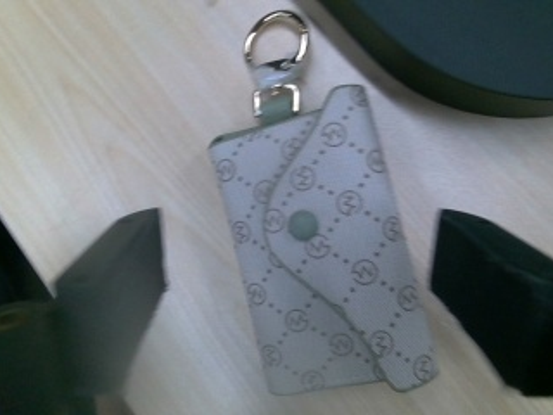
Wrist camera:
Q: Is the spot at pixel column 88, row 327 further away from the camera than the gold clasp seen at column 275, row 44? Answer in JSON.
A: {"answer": false}
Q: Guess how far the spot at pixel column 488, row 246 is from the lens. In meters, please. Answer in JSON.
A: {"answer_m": 0.079}
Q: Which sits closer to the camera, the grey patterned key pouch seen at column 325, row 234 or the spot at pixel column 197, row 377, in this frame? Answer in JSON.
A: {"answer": "grey patterned key pouch seen at column 325, row 234"}
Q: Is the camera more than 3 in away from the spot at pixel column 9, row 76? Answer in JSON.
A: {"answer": true}
